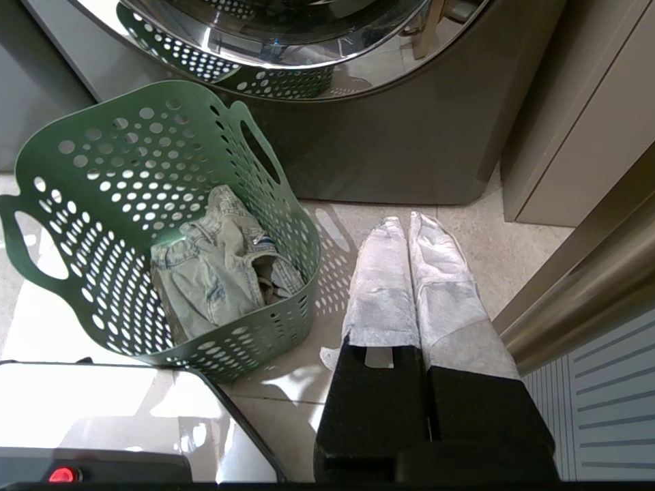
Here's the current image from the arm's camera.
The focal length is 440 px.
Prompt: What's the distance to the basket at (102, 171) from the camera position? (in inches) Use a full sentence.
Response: From the viewpoint of this photo, the basket at (102, 171) is 28.3 inches away.

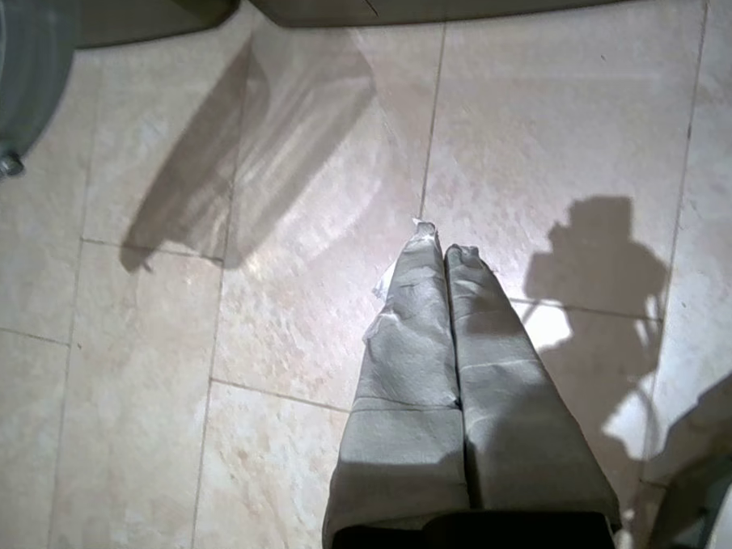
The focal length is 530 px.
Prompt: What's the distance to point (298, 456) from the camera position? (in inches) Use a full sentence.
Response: From the viewpoint of this photo, point (298, 456) is 32.5 inches away.

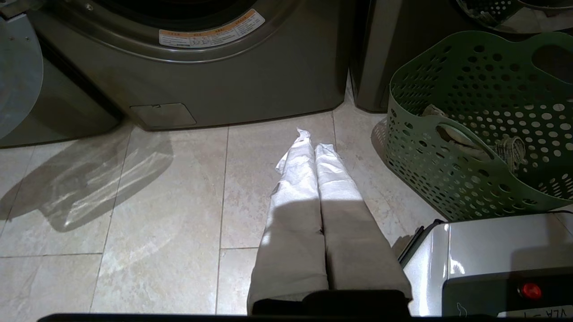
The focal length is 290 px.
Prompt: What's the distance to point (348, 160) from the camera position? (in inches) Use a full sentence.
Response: From the viewpoint of this photo, point (348, 160) is 33.3 inches away.

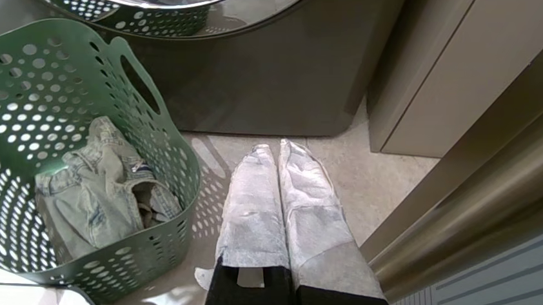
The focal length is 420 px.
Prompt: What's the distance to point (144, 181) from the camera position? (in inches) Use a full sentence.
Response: From the viewpoint of this photo, point (144, 181) is 29.2 inches away.

